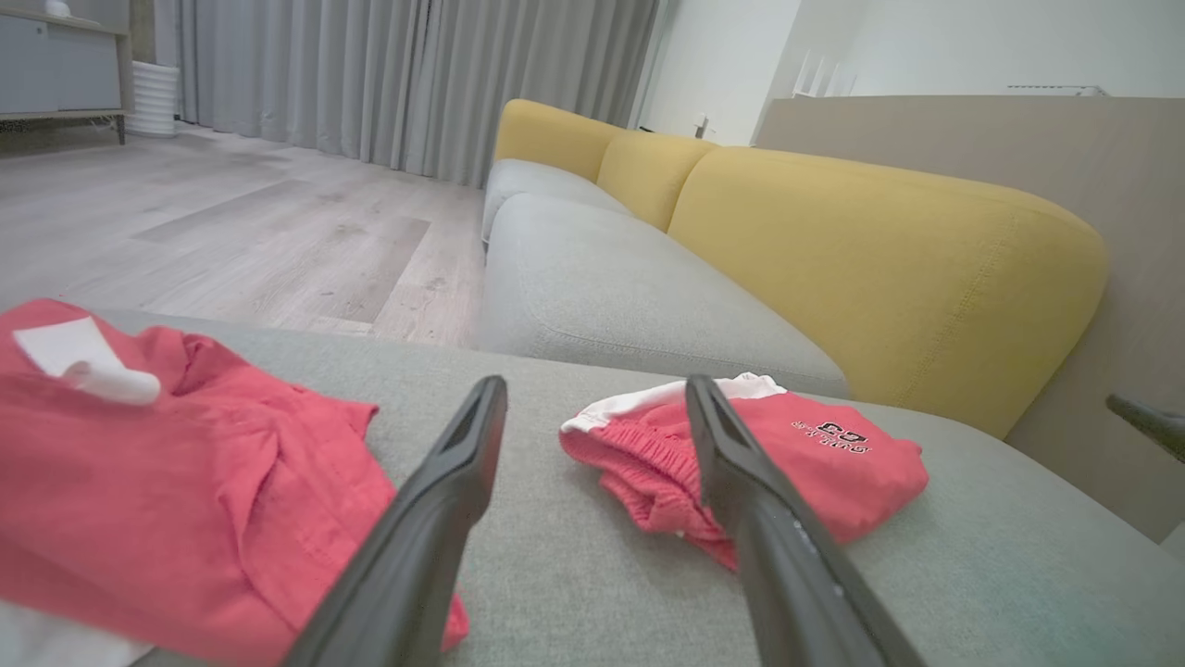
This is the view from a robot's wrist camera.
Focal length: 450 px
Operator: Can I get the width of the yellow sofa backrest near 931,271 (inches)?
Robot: 16.3
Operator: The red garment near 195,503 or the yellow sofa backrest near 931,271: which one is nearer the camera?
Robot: red garment
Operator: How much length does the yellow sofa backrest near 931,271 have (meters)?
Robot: 1.104
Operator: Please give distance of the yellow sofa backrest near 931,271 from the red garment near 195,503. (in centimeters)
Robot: 86.2
